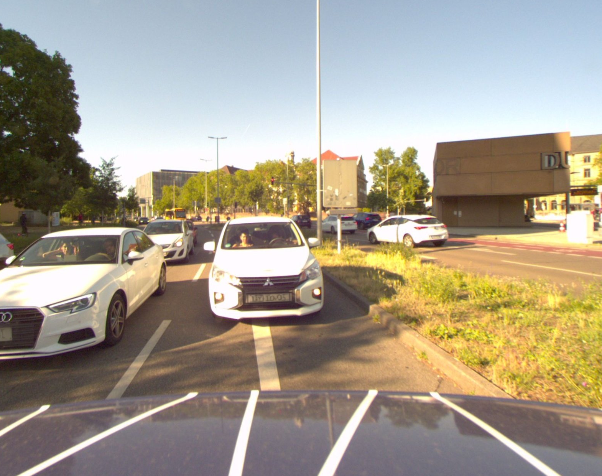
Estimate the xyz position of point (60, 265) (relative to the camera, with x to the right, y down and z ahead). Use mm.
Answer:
(-3859, 451, 5158)

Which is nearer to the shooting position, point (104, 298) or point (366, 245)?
point (104, 298)

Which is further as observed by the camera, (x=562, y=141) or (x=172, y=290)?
(x=562, y=141)

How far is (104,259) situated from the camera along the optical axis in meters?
6.15

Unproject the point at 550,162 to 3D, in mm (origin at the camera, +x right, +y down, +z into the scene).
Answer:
(19264, -5999, 30032)

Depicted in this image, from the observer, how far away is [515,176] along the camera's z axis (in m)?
30.6

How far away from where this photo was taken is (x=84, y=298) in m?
3.68

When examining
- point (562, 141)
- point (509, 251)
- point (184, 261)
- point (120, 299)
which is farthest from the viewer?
point (562, 141)

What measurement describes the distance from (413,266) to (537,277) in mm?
2850

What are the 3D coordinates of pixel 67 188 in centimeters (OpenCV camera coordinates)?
(-1438, -298, 1959)

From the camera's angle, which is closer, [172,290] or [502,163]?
[172,290]

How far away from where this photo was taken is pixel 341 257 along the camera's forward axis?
11.7m

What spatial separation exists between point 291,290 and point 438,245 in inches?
491

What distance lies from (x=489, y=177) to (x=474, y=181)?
3.61 ft

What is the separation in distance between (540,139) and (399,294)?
97.4 feet

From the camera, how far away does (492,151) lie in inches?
1218

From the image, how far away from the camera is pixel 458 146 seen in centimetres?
3164

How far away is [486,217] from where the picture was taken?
3470 cm

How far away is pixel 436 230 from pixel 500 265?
397 centimetres

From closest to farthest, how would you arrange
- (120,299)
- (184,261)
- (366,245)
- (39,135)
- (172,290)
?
(120,299)
(172,290)
(184,261)
(366,245)
(39,135)

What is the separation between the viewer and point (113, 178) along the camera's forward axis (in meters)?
30.3

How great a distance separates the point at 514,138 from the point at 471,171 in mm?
3905

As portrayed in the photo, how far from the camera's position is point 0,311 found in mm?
3239
